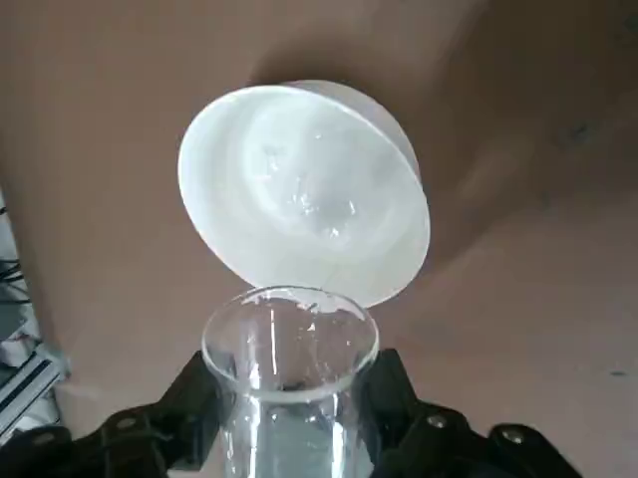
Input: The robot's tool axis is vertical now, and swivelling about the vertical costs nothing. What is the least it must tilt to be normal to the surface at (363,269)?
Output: 62°
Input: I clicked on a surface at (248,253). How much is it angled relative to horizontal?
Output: 65°
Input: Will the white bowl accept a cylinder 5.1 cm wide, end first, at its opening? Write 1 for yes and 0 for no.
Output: 1
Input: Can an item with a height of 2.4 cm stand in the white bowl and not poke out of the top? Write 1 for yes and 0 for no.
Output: 1
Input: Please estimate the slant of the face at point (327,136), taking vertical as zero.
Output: 89°
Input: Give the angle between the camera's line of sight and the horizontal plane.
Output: 46°
